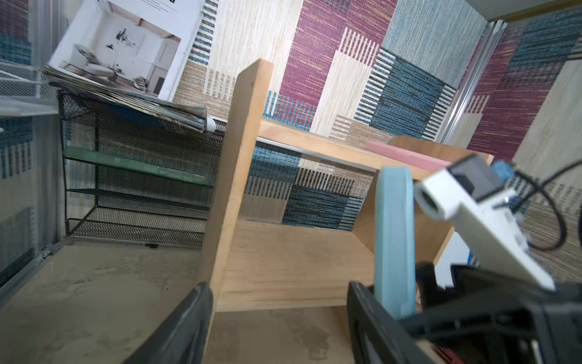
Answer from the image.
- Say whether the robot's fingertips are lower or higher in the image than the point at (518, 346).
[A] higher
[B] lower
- [A]
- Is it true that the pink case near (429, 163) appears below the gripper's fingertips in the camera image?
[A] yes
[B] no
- [B]
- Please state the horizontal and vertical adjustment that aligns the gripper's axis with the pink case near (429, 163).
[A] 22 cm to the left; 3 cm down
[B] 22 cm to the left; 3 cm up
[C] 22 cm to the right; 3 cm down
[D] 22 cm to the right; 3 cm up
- [C]
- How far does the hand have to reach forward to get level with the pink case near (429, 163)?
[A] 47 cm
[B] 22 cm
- [B]
